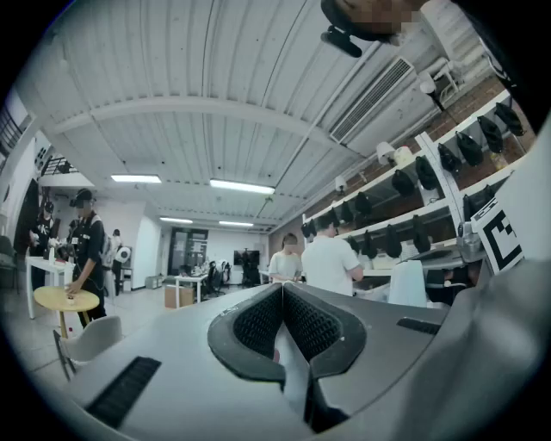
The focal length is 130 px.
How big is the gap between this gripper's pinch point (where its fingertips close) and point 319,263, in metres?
0.86

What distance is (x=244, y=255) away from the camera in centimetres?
493.7

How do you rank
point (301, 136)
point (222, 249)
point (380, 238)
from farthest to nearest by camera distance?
point (222, 249) → point (301, 136) → point (380, 238)

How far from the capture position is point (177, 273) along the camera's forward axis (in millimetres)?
4197

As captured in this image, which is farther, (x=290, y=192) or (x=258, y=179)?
(x=290, y=192)

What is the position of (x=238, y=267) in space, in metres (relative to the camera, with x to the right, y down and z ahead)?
(-1.581, 1.940, 4.948)

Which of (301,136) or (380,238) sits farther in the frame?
(301,136)

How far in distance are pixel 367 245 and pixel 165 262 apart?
6.32m

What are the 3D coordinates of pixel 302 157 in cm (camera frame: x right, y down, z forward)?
(43.2, -110.4, 216.3)

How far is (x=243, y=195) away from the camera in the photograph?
3365 mm

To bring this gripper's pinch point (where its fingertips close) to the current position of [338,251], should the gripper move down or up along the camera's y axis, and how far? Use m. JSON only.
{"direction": "down", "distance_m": 0.167}

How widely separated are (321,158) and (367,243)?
5.632ft

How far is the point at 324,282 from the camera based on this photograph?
0.83 meters

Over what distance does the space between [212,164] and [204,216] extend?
2806 millimetres

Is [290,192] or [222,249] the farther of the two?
[222,249]

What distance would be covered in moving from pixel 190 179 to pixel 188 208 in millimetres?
1881

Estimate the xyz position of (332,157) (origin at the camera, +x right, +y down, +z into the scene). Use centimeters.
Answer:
(98.0, -112.1, 211.8)

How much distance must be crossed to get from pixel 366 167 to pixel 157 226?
6728 mm

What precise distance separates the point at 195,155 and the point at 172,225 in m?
4.14

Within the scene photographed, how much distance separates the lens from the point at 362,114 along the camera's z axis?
1068 millimetres

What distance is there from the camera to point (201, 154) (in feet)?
6.35

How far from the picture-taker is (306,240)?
2.20 metres

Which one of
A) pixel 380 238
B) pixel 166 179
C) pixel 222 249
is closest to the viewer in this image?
pixel 380 238

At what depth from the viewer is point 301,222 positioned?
12.333ft

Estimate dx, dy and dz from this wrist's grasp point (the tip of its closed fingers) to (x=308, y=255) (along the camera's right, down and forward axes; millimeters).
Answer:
(231, 230, 878)

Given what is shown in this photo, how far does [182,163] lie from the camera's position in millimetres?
2051

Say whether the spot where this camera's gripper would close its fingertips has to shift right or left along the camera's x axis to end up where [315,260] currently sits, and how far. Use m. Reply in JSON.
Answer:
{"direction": "right", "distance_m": 0.265}
